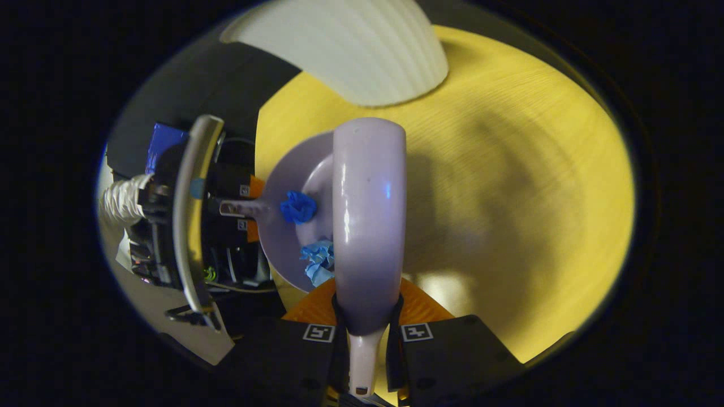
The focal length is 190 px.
pixel column 383, row 263 z distance from camera - 86 millimeters
pixel column 310, row 323 vs pixel column 299, row 230 closest - Pixel column 310, row 323
farther from lens, pixel column 290, row 174 or pixel column 380, row 176 - Pixel column 290, row 174
